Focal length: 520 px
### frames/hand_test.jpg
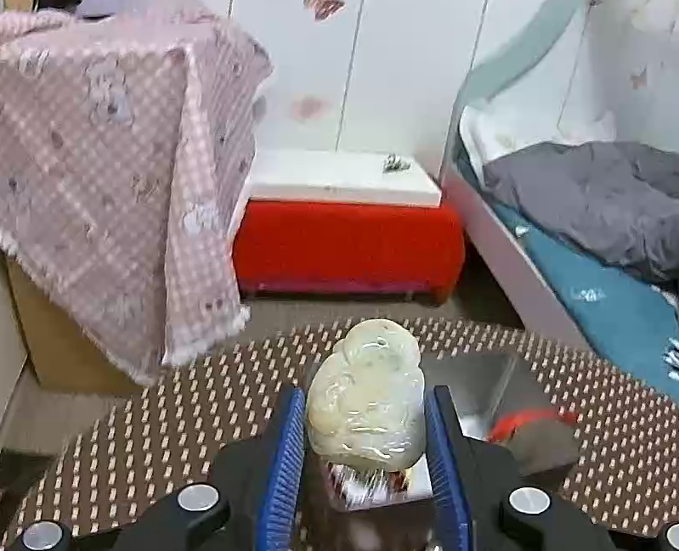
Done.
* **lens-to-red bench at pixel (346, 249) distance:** 151 centimetres
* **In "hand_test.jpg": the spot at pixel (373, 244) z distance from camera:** 152 centimetres
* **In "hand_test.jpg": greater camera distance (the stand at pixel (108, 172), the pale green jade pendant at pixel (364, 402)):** the stand
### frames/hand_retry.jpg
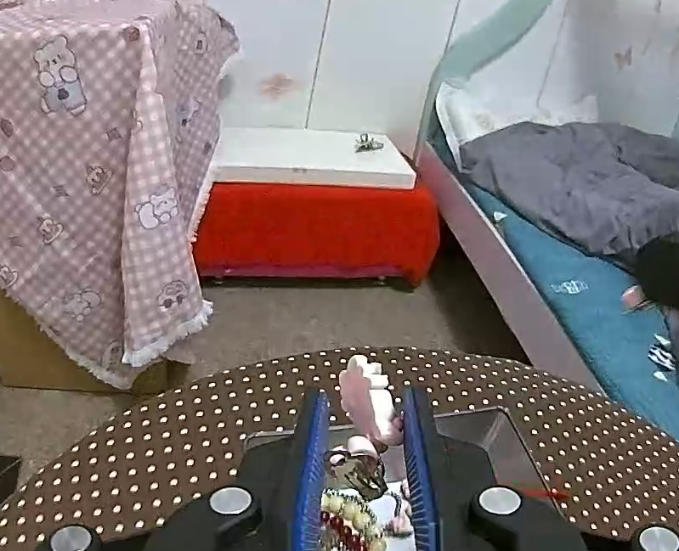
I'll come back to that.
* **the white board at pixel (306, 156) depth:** 144 centimetres
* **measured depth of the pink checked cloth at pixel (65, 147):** 78 centimetres
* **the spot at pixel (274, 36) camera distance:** 142 centimetres
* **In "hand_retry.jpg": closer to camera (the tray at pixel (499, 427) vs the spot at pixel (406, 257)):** the tray at pixel (499, 427)
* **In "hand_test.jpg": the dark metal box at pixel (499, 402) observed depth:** 30 centimetres
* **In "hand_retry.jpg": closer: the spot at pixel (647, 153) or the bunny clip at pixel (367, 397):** the bunny clip at pixel (367, 397)
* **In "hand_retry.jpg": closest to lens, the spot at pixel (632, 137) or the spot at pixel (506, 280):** the spot at pixel (506, 280)
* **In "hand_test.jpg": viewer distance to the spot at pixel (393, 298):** 169 centimetres
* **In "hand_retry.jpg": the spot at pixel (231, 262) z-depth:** 144 centimetres
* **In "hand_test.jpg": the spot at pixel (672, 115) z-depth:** 177 centimetres
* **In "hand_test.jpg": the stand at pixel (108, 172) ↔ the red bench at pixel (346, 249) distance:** 77 centimetres
